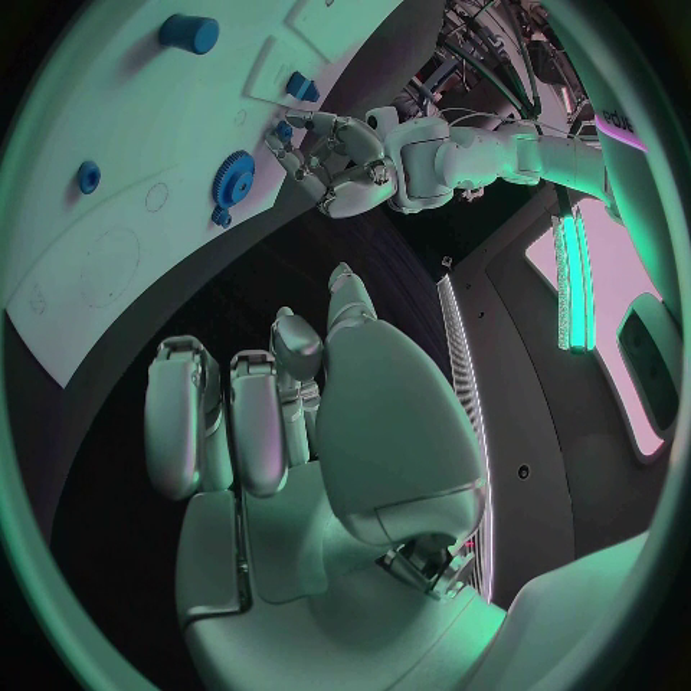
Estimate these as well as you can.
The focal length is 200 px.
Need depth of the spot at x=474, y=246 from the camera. The camera sees the spot at x=474, y=246 at a depth of 2.34 meters.
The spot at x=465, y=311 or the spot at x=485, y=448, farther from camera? From the camera's viewpoint, the farther of the spot at x=465, y=311 and the spot at x=485, y=448 is the spot at x=465, y=311.
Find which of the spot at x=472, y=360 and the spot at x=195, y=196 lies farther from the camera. Checking the spot at x=472, y=360 against the spot at x=195, y=196, the farther from the camera turns out to be the spot at x=472, y=360.
